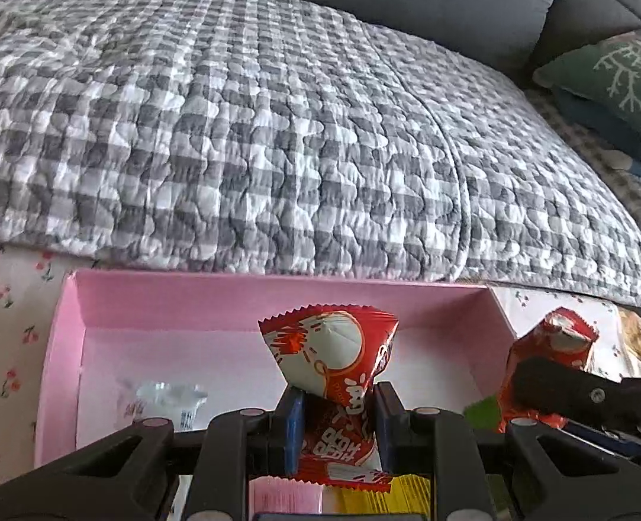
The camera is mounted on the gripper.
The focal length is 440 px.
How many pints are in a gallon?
There are eight pints in a gallon.
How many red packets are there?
Two red packets
Judge whether the surface at 37,396 lies more than 100 mm away from the camera.
Yes.
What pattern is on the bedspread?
It has a grey and white checked pattern with quilted stitching.
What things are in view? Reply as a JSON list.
["quilt", "pillows", "pink box", "red snack packets", "clear plastic packet", "yellow item", "floral fabric", "black gripper"]
Estimate the distance from the camera to the pink box at pixel 64,338. Use millimetres.
The pink box at pixel 64,338 sits about 180 mm away.
